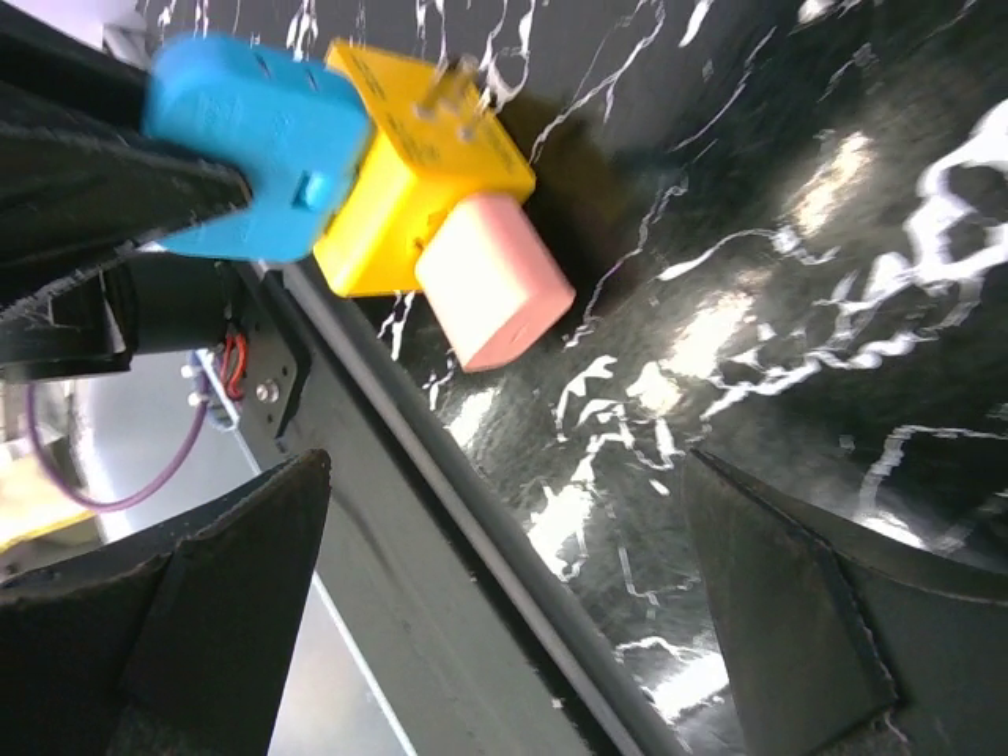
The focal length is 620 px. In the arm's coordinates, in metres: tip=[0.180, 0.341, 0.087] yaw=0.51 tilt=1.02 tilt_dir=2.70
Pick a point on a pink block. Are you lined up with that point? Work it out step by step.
Pink block: at (492, 279)
Going straight down, the gripper lands at: (659, 426)
Gap right in the image ~ -0.034 m
Gap up in the image ~ 0.048 m
Image right, in the arm's axes = (cos(yaw), sin(yaw)) = (cos(0.51), sin(0.51)) = (0.873, 0.488)
Image up, in the arm's axes = (-sin(yaw), cos(yaw)) = (-0.488, 0.873)
Move = gap right * image right + gap up * image up = -0.034 * (0.873, 0.488) + 0.048 * (-0.488, 0.873) = (-0.053, 0.025) m
Goal = tip + move = (0.180, 0.341) + (-0.053, 0.025) = (0.127, 0.366) m
Distance to move = sqrt((-0.053)**2 + 0.025**2) = 0.059 m
Lined up (within 0.02 m)? 0.059 >= 0.02, so no
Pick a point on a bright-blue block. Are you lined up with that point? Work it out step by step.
Bright-blue block: at (271, 114)
Going straight down, the gripper lands at: (659, 426)
Gap right in the image ~ -0.053 m
Gap up in the image ~ 0.088 m
Image right, in the arm's axes = (cos(yaw), sin(yaw)) = (cos(0.51), sin(0.51)) = (0.873, 0.488)
Image up, in the arm's axes = (-sin(yaw), cos(yaw)) = (-0.488, 0.873)
Move = gap right * image right + gap up * image up = -0.053 * (0.873, 0.488) + 0.088 * (-0.488, 0.873) = (-0.089, 0.051) m
Goal = tip + move = (0.180, 0.341) + (-0.089, 0.051) = (0.091, 0.392) m
Distance to move = sqrt((-0.089)**2 + 0.051**2) = 0.103 m
Lined up (within 0.02 m)? 0.103 >= 0.02, so no
